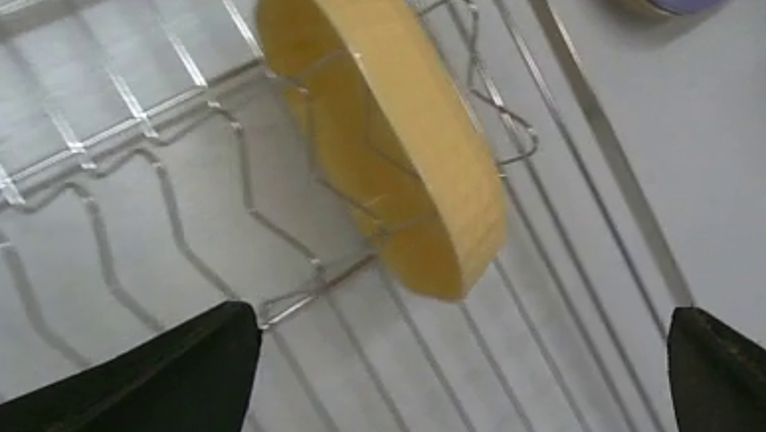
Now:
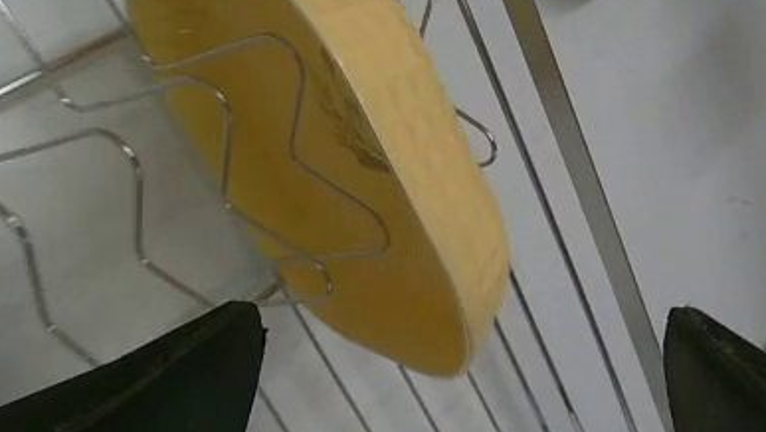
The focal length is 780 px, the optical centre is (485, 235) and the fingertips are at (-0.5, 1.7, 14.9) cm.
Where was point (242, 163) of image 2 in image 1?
[337, 153]
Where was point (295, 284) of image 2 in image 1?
[385, 252]
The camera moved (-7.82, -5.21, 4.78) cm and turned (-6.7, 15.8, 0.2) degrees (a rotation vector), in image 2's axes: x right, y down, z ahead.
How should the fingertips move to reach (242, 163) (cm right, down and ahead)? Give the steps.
Match in image 1: (337, 153)
Lens distortion: small
Corrected for the turn = (337, 153) rotated by (6.7, -15.8, -0.2) degrees = (89, 47)
Shift in x = 89 - 242 = -153 px
Pixels from centre = 89 - 485 = -396 px
Depth = (focal length * move right - pixels from centre * move ahead) / shift = (780 * (-7.82) - (-396) * 4.78) / (-153) = (-6099.6 - (-1892.88)) / (-153) = -4206.72 / (-153) = 27.5 cm
Right of the camera = (x - centre x) * depth / focal length = (242 - 485) * 27.5 / 780 = -8.6 cm
Down from the camera = (y - centre y) * depth / focal length = (163 - 235) * 27.5 / 780 = -2.5 cm
From the fingertips = (right, down, depth) - fingertips = (-8.6, -2.5, 27.5) - (-0.5, 1.7, 14.9) = (-8.1, -4.2, 12.6) cm
Between the fingers? no
